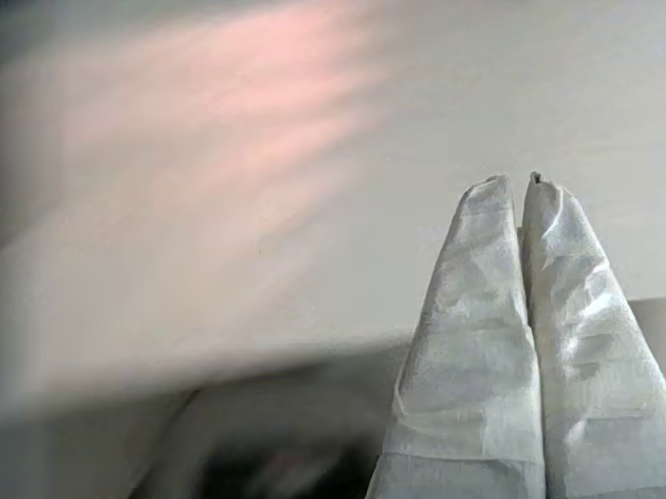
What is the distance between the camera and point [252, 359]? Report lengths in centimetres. 41.4
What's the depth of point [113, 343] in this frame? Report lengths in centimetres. 43.9
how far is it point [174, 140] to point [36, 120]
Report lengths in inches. 3.8
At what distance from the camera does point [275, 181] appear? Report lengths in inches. 16.5
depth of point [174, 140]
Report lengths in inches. 17.3
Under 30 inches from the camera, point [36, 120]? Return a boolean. True
